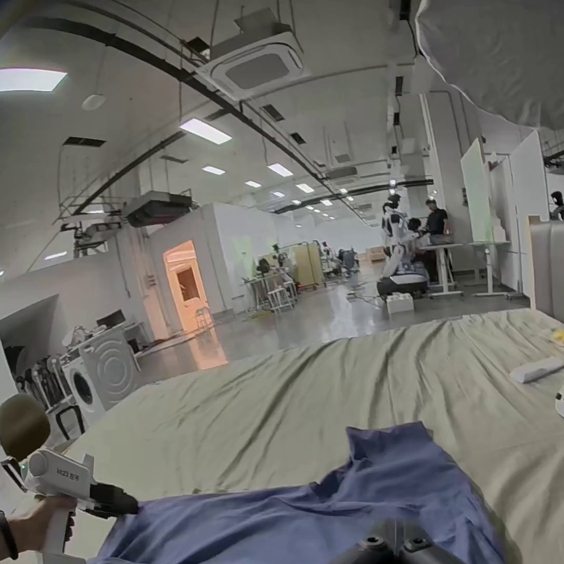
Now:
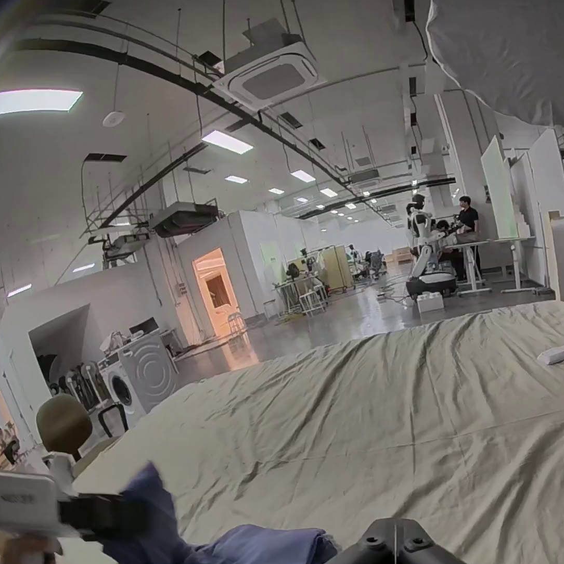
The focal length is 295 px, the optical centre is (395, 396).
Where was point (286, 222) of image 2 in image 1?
[260, 217]
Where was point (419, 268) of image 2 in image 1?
[391, 268]
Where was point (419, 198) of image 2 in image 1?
[395, 197]
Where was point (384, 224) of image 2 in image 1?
[359, 222]
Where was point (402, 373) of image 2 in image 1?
[360, 387]
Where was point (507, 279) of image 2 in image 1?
[479, 283]
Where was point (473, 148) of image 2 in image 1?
[454, 150]
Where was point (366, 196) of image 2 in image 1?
[342, 194]
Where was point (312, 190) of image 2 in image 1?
[289, 184]
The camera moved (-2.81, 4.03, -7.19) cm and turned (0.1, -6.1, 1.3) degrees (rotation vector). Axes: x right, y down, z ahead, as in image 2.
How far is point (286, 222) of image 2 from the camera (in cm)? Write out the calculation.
Same point in image 1: (260, 217)
Lens distortion: too large to triangulate
Depth by eye ≈ 660.1 cm
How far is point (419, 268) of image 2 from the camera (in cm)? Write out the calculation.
Same point in image 1: (391, 268)
Lens distortion: too large to triangulate
Depth by eye ≈ 393.3 cm
